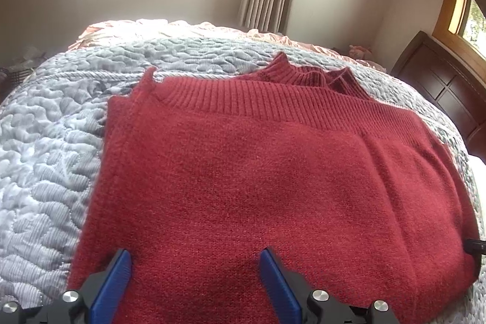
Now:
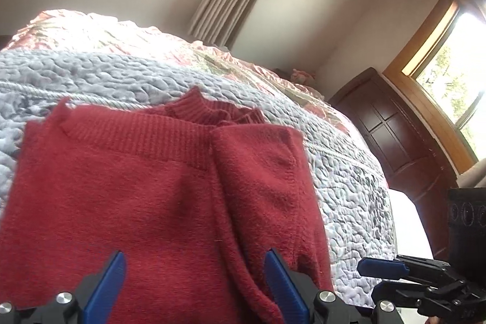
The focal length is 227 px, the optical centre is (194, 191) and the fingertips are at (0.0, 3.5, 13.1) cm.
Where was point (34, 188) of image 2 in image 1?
[135, 155]
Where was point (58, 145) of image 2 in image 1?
[155, 111]
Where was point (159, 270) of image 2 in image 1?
[298, 236]
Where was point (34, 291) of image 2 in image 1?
[141, 278]
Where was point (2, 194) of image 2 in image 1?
[88, 172]
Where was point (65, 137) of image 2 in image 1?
[161, 104]
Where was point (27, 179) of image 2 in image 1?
[125, 145]
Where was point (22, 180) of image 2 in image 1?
[118, 147]
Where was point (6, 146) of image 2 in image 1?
[87, 125]
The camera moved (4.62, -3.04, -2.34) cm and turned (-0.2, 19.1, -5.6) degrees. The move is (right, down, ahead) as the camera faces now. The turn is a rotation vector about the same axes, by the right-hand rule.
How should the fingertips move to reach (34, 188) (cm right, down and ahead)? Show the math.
Match in image 1: (135, 155)
Lens distortion: significant, but it mostly cancels in the depth
With the camera's turn undone = (135, 155) rotated by (0.2, -19.1, 5.6) degrees = (48, 138)
Parallax in y = 138 - 188 = -50 px
Pixels from centre = 138 - 191 = -53 px
Depth = (focal length * move down - pixels from centre * move ahead) / parallax = (227 * (-3.04) - (-53) * (-2.34)) / (-50) = (-690.08 - 124.02) / (-50) = -814.1 / (-50) = 16.3 cm
Right of the camera ~ -14.0 cm
Down from the camera ~ -0.3 cm
Offset = (right, down, depth) - fingertips = (-14.0, -0.3, 16.3) - (0.0, 3.5, 13.1) = (-14.0, -3.8, 3.2) cm
Would closing now pinch that exact spot? no
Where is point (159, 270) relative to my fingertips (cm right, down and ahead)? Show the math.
Match in image 1: (298, 236)
Lens distortion: too large to triangulate
Depth ~ 17.5 cm
Right of the camera ~ -2.8 cm
Down from the camera ~ 6.4 cm
Offset = (right, down, depth) - fingertips = (-2.8, 6.4, 17.5) - (0.0, 3.5, 13.1) = (-2.8, 2.9, 4.4) cm
Would closing now pinch that exact spot? no
